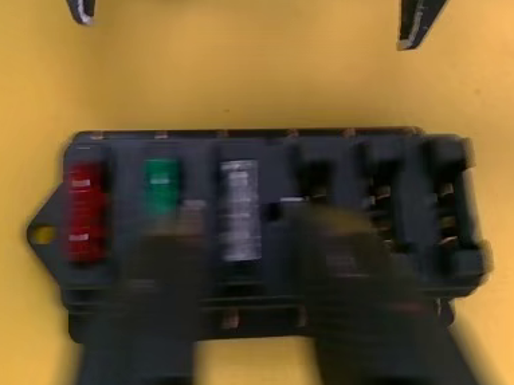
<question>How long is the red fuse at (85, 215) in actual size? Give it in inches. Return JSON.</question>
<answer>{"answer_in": 0.8}</answer>
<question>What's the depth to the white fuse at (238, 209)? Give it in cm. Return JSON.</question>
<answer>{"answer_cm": 11.1}</answer>
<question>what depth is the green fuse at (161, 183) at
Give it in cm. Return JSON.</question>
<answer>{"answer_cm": 11.0}</answer>
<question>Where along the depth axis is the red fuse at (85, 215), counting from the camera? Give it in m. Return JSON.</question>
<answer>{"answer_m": 0.108}</answer>
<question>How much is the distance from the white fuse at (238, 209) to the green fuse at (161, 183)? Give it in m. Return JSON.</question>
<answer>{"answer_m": 0.017}</answer>
